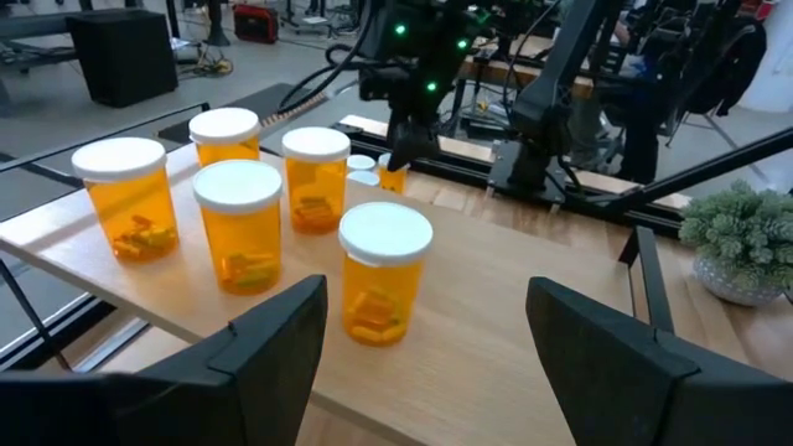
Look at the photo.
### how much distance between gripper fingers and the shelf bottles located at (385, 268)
7.3 cm

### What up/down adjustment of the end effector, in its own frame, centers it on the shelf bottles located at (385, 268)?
2.4 cm down

